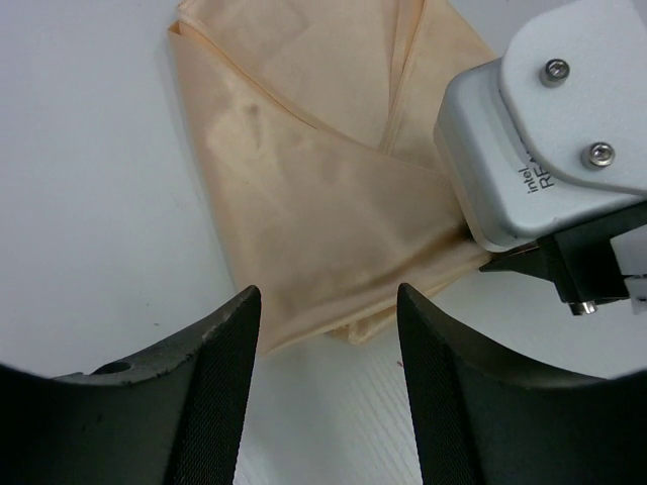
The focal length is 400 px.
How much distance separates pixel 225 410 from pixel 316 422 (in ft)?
0.376

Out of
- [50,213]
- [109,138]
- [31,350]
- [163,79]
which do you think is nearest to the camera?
[31,350]

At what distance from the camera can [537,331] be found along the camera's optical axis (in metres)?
0.236

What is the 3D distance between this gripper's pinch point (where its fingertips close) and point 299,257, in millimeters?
89

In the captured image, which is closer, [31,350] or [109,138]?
[31,350]

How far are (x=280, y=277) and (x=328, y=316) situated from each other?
0.036 m

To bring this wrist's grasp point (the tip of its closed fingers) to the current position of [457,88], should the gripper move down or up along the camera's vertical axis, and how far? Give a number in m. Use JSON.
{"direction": "up", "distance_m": 0.055}

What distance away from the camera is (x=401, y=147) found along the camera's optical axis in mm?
275

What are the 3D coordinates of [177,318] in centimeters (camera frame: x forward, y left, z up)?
(21.6, 8.3, -4.1)

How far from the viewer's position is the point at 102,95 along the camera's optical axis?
0.268m

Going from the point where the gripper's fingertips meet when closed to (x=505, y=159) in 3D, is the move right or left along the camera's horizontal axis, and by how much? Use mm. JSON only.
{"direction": "right", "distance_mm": 41}

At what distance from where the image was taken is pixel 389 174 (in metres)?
0.265

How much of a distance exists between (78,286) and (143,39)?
0.190m

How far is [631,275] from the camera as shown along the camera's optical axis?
0.081 m

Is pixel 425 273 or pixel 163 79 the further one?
pixel 163 79

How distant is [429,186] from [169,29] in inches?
8.87

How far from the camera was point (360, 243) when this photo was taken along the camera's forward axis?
0.244 metres

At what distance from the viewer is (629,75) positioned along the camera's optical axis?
80 mm

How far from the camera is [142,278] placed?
223 millimetres

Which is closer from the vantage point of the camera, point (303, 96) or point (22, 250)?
point (22, 250)

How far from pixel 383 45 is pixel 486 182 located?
0.267 metres

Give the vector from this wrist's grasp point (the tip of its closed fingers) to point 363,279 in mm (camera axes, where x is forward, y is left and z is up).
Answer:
(86, -22, -2)

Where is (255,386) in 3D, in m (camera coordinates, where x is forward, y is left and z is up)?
(0.208, 0.039, -0.075)

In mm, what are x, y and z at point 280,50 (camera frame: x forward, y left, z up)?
(299, 37, 148)

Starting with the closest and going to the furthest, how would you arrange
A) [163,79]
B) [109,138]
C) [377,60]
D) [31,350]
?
[31,350] < [109,138] < [163,79] < [377,60]

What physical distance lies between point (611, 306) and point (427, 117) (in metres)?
0.174

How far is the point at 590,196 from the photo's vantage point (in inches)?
3.19
